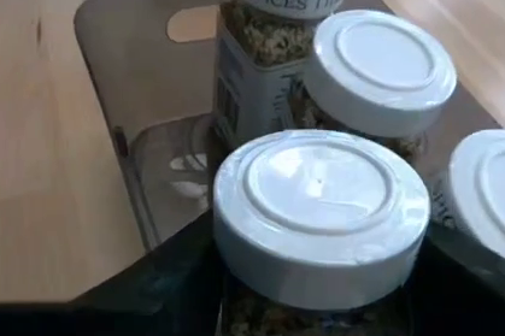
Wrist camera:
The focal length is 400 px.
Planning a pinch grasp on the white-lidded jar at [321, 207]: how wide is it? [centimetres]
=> about 4 cm
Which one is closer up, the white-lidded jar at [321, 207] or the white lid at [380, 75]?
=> the white-lidded jar
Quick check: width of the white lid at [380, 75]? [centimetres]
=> about 4 cm
